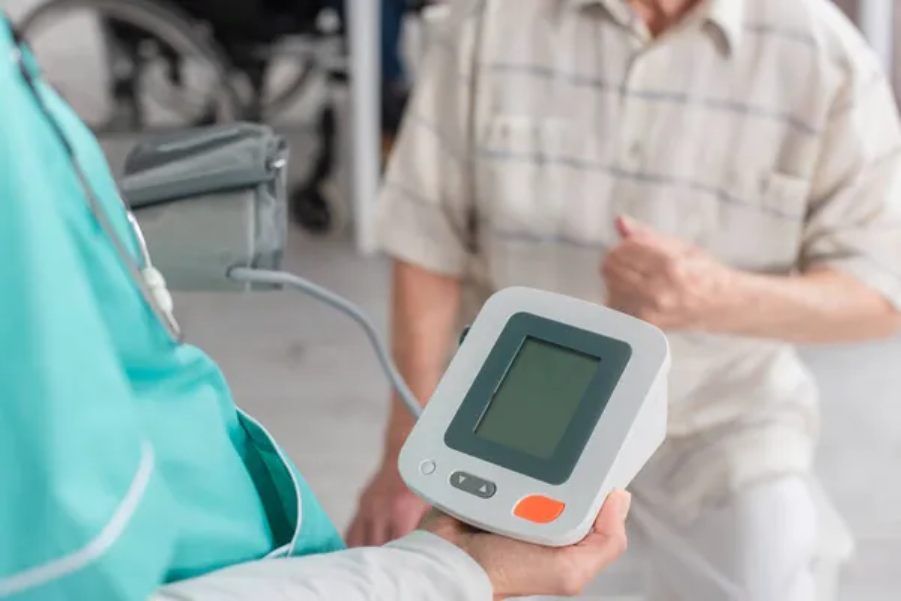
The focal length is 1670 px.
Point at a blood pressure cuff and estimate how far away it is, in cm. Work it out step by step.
Position in the image: (210, 202)
Opposite edges: (168, 284), (250, 123)
Span in the image = √((250 - 168)² + (284 - 123)²) = 181 px
Actual span ≈ 11.6 cm
Distance = focal length · actual span / span in the image = 1670 · 11.6 / 181 = 107.0 cm
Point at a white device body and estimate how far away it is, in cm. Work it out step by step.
Position in the image: (599, 454)
Opposite edges: (425, 499), (665, 346)
Span in the image = √((665 - 425)² + (499 - 346)²) = 285 px
Actual span ≈ 16.6 cm
Distance = focal length · actual span / span in the image = 1670 · 16.6 / 285 = 97.3 cm
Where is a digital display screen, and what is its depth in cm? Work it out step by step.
Position in the image: (538, 398)
Opposite edges: (502, 443), (574, 350)
Span in the image = √((574 - 502)² + (443 - 350)²) = 118 px
Actual span ≈ 7.0 cm
Distance = focal length · actual span / span in the image = 1670 · 7.0 / 118 = 99.1 cm
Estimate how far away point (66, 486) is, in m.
0.79
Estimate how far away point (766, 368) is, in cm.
139.0
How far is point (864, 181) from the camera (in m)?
1.32
